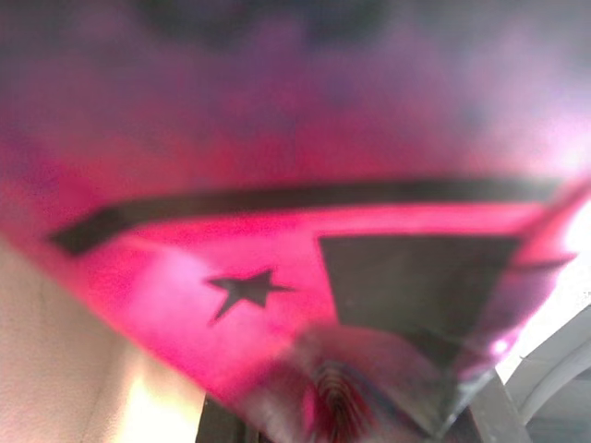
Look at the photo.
Query: what is distance of pixel (447, 183) to the camera
(in cm) Just the number.
Result: 8.9
Query: Is the camera more than 20 centimetres away from pixel (154, 171)? Answer yes or no.
Result: No
Query: Estimate depth: pixel (192, 25). (in cm) Just the number.
Result: 7.9
Query: So how far away from us is pixel (420, 91) in this picture? (in cm) Just the number.
Result: 8.3
Query: What is the true 3D distance from pixel (154, 171) to pixel (123, 214)? (in cm) Just the number.
Result: 1.5
